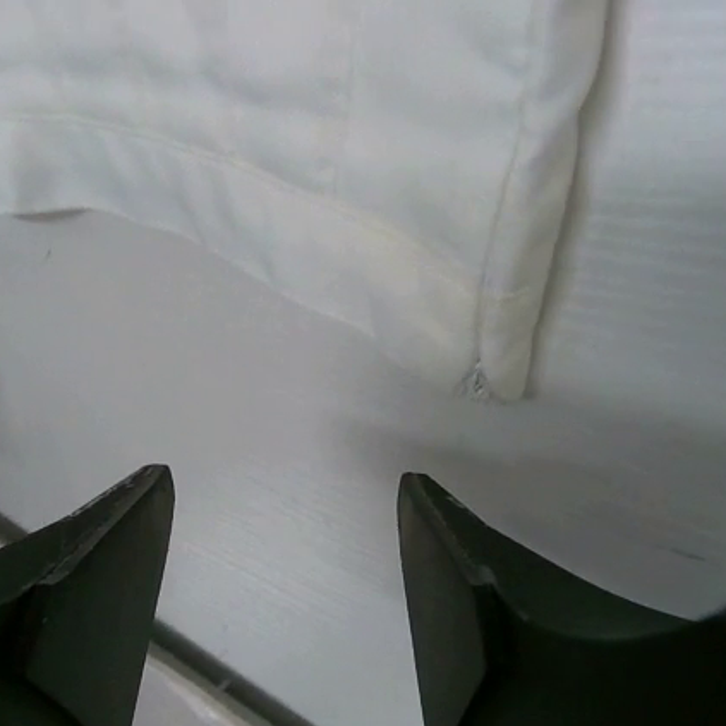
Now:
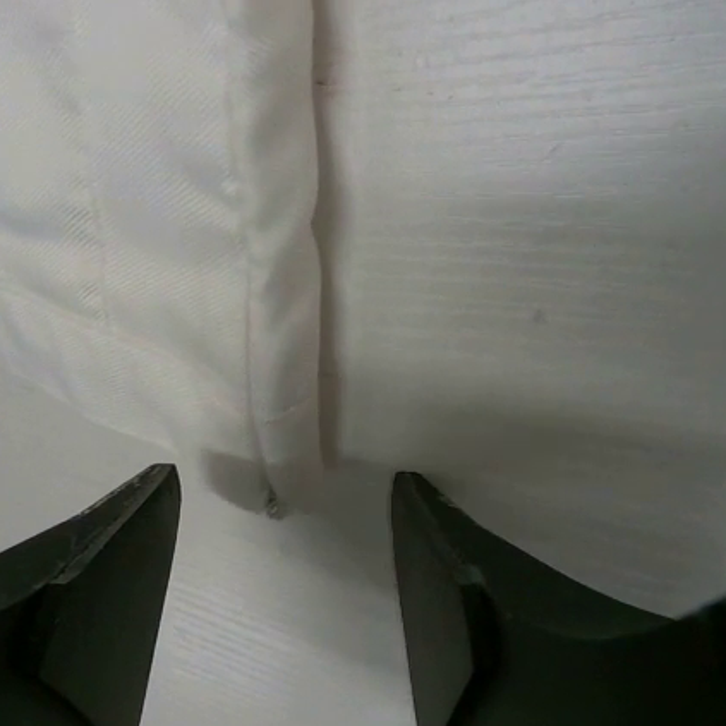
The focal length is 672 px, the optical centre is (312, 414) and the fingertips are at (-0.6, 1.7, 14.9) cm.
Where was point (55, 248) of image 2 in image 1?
[294, 120]
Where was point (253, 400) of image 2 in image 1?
[486, 278]
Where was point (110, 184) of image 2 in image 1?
[374, 53]
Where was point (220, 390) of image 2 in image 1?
[450, 268]
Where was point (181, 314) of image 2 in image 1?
[423, 189]
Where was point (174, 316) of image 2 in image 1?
[414, 191]
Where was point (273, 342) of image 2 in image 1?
[524, 219]
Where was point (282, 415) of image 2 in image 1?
[513, 295]
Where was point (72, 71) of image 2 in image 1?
out of view
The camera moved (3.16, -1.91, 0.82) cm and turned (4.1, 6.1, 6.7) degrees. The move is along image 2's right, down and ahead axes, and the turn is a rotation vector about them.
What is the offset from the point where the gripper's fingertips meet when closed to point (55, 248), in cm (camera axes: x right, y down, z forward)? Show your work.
Same point in image 1: (294, 120)
Lens distortion: small
With the camera's turn undone = (294, 120) rotated by (-4.1, -6.1, -6.7) degrees = (193, 181)
Disparity in x = 193 − 55 = 138 px
Pixels from centre = 193 − 312 = -119 px
Depth = (focal length × move right − pixels from centre × move ahead) / disparity = (672 × 3.16 − (-119) × 0.82) / 138 = (2123.52 − (-97.58)) / 138 = 2221.1 / 138 = 16.1 cm
Right of the camera = (x − centre x) × depth / focal length = (55 − 312) × 16.1 / 672 = -6.2 cm
Down from the camera = (y − centre y) × depth / focal length = (248 − 414) × 16.1 / 672 = -4.0 cm
Offset = (right, down, depth) − fingertips = (-6.2, -4.0, 16.1) − (-0.6, 1.7, 14.9) = (-5.6, -5.7, 1.2) cm
Would closing now pinch that exact spot? no
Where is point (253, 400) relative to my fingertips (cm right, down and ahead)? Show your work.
Same point in image 1: (486, 278)
Lens distortion: small
With the camera's turn undone = (486, 278) rotated by (-4.1, -6.1, -6.7) degrees = (396, 315)
Disparity in x = 396 − 253 = 143 px
Pixels from centre = 396 − 312 = 84 px
Depth = (focal length × move right − pixels from centre × move ahead) / disparity = (672 × 3.16 − 84 × 0.82) / 143 = (2123.52 − 68.88) / 143 = 2054.64 / 143 = 14.4 cm
Right of the camera = (x − centre x) × depth / focal length = (253 − 312) × 14.4 / 672 = -1.3 cm
Down from the camera = (y − centre y) × depth / focal length = (400 − 414) × 14.4 / 672 = -0.3 cm
Offset = (right, down, depth) − fingertips = (-1.3, -0.3, 14.4) − (-0.6, 1.7, 14.9) = (-0.7, -2.0, -0.5) cm
Would closing now pinch that exact spot? maybe
